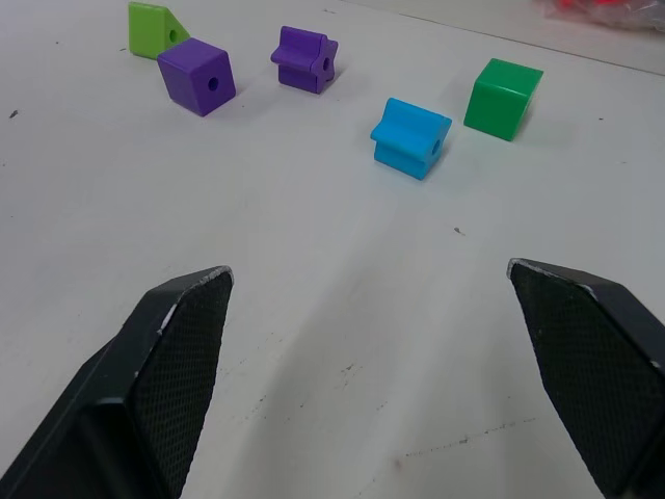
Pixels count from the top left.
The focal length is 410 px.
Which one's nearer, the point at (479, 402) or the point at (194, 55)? Going with the point at (479, 402).
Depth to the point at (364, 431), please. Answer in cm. It's roughly 13.1 centimeters from the lens.
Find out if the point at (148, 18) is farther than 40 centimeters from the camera No
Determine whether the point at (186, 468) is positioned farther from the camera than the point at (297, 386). No
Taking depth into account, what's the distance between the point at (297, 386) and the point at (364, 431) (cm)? About 2.7 centimeters apart.
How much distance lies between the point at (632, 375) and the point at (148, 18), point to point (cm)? Best guess: 31.1 centimeters.
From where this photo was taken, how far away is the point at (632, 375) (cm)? Around 6.2 centimeters.
